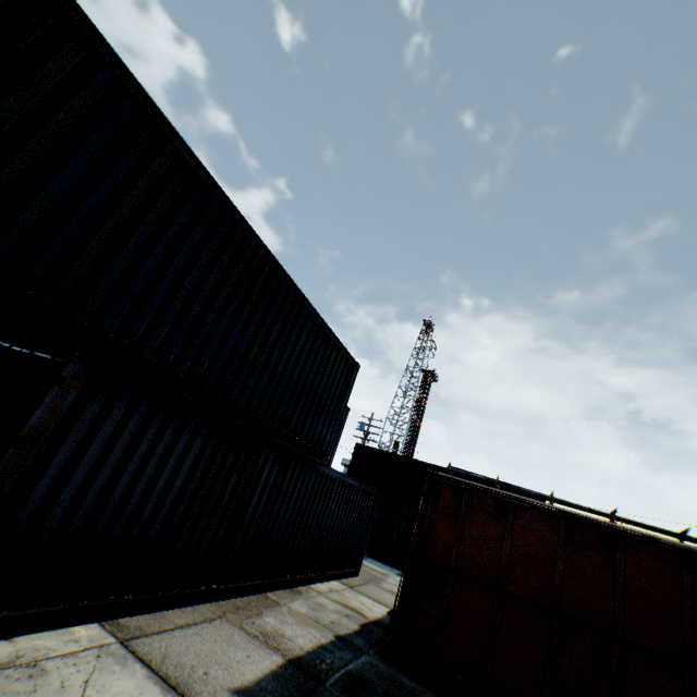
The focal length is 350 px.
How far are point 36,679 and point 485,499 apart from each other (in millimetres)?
6873

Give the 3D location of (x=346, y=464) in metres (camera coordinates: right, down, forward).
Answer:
(-0.24, 17.33, 52.06)

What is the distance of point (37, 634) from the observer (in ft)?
12.9

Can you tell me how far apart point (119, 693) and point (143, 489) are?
2134 millimetres

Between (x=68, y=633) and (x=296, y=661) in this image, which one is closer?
(x=68, y=633)

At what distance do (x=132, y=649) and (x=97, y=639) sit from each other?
1.39 feet

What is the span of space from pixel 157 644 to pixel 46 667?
1.32m

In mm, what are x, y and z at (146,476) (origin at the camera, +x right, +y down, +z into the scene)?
(-2874, 1820, 4957)

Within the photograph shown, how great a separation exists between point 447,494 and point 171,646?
5303 mm

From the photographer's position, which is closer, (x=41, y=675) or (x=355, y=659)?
(x=41, y=675)

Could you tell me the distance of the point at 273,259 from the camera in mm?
6629

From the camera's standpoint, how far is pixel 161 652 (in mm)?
4395

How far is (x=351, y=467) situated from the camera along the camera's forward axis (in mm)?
24781

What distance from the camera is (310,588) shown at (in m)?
9.21

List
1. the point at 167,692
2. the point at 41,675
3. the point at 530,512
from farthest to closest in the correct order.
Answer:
the point at 530,512 > the point at 167,692 > the point at 41,675

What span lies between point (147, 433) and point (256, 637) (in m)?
3.79

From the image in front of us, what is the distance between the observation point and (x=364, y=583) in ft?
39.2

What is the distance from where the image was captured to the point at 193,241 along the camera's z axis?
5.09 metres

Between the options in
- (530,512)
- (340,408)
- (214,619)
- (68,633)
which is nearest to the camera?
(68,633)

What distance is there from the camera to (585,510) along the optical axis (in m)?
7.66

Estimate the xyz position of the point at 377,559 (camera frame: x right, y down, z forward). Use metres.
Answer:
(1.51, 11.03, 18.23)

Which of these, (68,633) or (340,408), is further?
(340,408)

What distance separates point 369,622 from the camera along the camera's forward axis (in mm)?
8258
